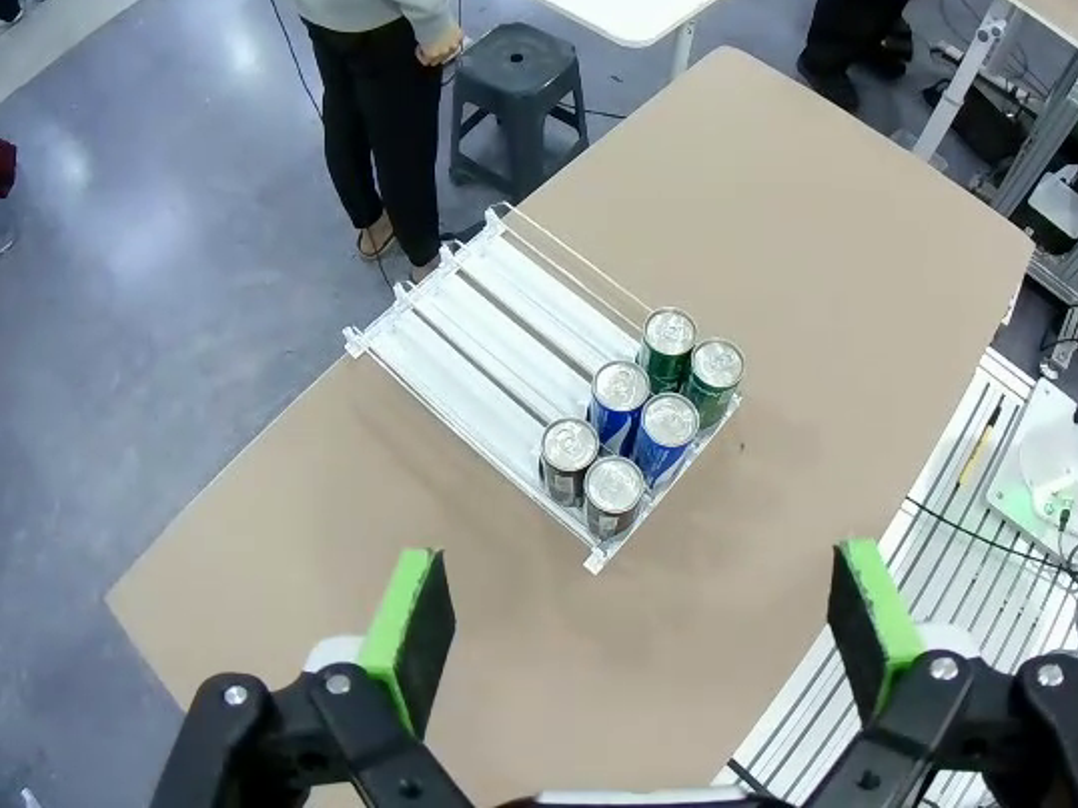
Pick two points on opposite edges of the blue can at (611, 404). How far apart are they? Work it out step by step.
Real size ≈ 4.5 cm
Endpoints: (592, 398), (640, 413)
Size in the image = √((640 - 592)² + (413 - 398)²) = 50 px
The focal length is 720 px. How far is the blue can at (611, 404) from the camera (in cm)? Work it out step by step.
Depth = focal length × real size / size in the image = 720 × 4.5 / 50 = 64.8 cm
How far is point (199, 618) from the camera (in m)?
0.611
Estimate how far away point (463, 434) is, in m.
0.742
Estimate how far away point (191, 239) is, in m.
1.839
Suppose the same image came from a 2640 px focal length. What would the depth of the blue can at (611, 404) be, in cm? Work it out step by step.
Depth = focal length × real size / size in the image = 2640 × 4.5 / 50 = 237.6 cm
